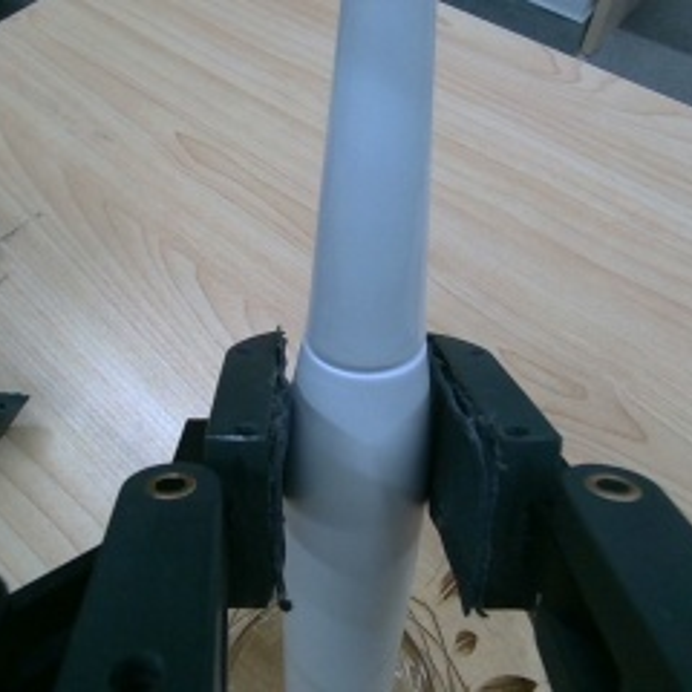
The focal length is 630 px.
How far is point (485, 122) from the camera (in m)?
0.318
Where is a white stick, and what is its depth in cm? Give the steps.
Location: (356, 482)
Edge pixels: (307, 341), (425, 350)
Size in the image = sqrt((425 - 307)^2 + (350 - 341)^2) = 118 px
Actual size ≈ 1.7 cm
Distance from the camera = focal length * actual size / size in the image = 630 * 1.7 / 118 = 9.1 cm
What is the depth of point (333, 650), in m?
0.114
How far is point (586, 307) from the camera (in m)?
0.259
